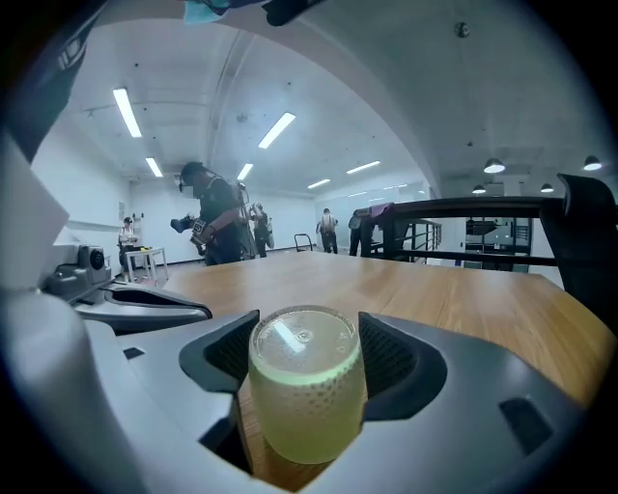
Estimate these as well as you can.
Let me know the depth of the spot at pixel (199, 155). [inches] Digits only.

131.2

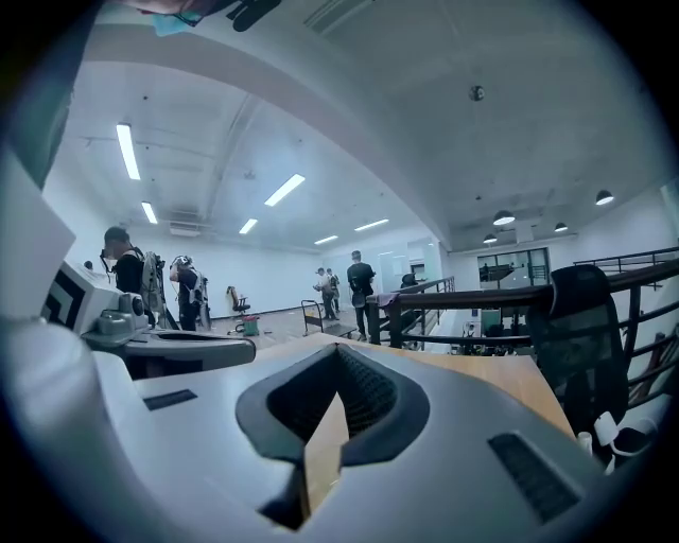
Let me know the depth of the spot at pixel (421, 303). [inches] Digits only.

31.3

